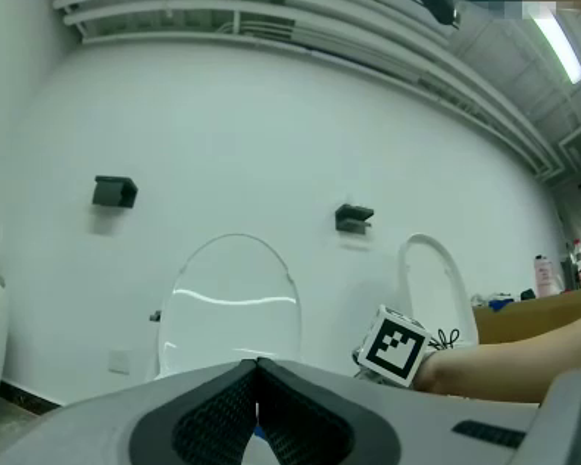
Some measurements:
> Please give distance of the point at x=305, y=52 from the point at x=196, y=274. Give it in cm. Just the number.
182.9
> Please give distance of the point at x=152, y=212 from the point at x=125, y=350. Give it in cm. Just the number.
58.2
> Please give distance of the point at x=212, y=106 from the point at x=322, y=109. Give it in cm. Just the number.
69.5
